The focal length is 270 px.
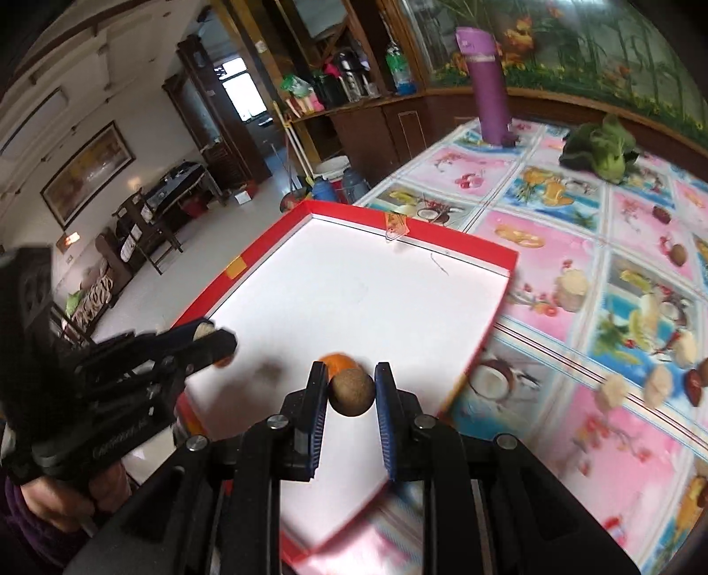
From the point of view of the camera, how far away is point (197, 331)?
0.15 metres

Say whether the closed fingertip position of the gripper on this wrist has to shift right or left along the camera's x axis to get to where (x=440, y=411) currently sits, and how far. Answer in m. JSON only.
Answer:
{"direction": "right", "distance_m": 0.047}

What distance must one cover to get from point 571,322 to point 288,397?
196 mm

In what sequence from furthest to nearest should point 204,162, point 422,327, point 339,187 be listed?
1. point 204,162
2. point 339,187
3. point 422,327

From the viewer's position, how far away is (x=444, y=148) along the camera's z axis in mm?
386

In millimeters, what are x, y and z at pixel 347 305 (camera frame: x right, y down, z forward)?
(-3, 5, 227)

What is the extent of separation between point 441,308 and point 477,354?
48 mm

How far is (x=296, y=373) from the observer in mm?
198

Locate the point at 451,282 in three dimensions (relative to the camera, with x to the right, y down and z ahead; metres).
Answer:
(0.082, -0.014, 0.212)

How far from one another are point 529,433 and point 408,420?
0.10 meters

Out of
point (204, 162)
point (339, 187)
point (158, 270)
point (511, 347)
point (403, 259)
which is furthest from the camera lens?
point (204, 162)

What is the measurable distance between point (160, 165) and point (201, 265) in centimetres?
284.5

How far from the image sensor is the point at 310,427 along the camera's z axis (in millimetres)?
79

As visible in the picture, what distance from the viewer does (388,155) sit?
1364 millimetres

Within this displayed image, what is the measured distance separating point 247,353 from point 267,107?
2.25 meters

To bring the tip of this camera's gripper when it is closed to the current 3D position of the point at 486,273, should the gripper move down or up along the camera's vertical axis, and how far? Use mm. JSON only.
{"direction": "up", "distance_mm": 58}

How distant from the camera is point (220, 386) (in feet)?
0.69

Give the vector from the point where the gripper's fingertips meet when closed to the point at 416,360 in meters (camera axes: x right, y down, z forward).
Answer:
(0.043, 0.005, 0.049)

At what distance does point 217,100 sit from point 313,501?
3.82m

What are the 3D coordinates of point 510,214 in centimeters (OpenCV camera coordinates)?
(17.1, -9.0, 24.6)

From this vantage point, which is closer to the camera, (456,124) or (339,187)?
(456,124)

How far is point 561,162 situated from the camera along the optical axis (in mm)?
269

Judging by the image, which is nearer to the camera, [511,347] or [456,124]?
[511,347]

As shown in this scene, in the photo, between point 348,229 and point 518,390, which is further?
point 348,229

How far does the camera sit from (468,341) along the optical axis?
174mm

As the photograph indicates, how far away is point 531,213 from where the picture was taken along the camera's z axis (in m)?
0.23

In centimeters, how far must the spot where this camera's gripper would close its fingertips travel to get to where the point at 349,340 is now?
7.5
